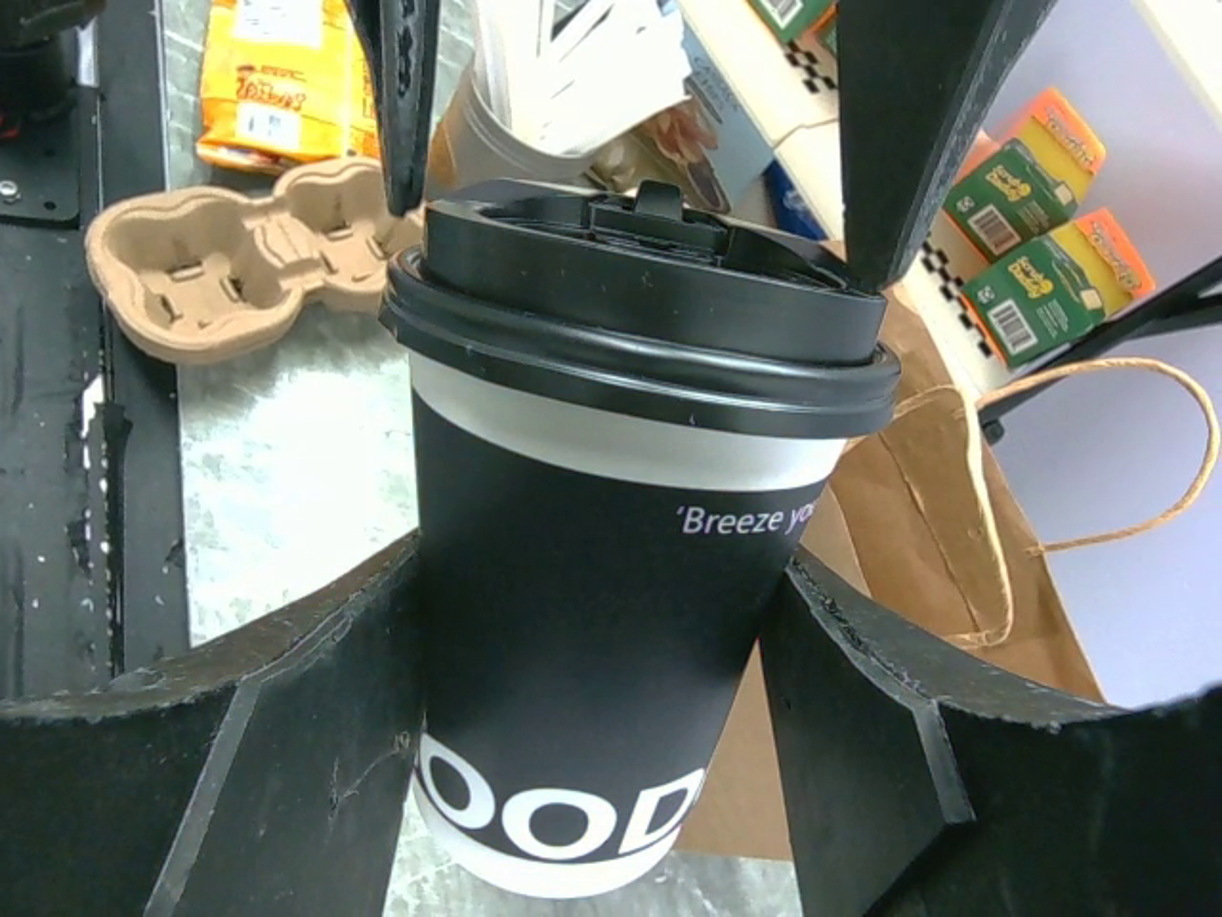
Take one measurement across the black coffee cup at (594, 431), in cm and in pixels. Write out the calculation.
Actual size: about 12.3 cm
Endpoints: (417, 782), (704, 215)
Size in the image = sqrt((704 - 417)^2 + (782 - 215)^2) = 635 px
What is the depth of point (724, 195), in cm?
71.8
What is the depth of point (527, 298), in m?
0.092
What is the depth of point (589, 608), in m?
0.106
